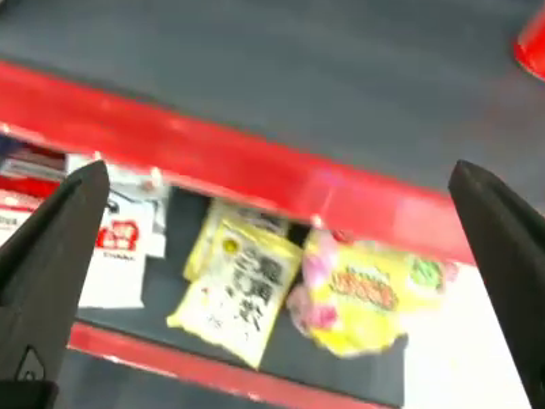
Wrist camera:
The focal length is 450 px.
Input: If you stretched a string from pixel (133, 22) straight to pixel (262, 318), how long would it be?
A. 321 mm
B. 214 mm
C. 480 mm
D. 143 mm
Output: C.
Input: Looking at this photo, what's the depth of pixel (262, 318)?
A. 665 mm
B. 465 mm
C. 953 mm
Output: A.
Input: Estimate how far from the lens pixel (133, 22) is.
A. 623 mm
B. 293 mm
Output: B.
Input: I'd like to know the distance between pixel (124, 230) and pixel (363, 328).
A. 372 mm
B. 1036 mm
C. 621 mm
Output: A.
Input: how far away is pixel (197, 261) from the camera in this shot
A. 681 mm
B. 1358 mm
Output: A.
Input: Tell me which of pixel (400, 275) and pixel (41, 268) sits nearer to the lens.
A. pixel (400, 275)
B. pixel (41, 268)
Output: B.
